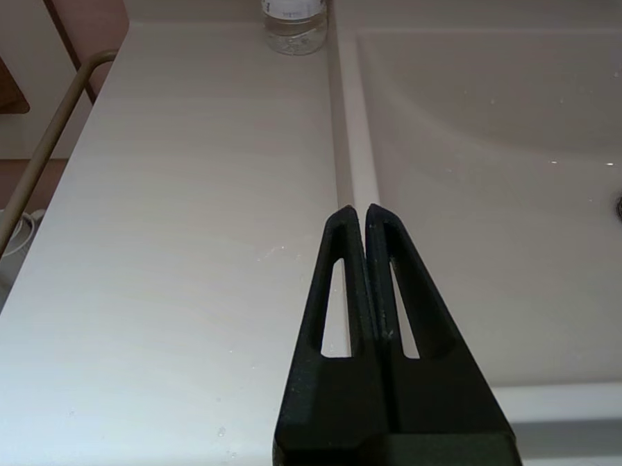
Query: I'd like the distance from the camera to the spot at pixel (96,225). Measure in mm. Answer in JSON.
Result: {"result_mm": 324}
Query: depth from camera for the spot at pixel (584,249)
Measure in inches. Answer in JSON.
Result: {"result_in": 15.5}
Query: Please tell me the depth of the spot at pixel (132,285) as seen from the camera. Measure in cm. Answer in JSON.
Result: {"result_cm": 29.3}
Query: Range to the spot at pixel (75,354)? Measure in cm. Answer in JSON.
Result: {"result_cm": 26.2}
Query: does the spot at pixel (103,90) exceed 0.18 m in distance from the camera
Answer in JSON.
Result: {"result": true}
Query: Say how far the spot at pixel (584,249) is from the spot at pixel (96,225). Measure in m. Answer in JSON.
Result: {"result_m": 0.409}
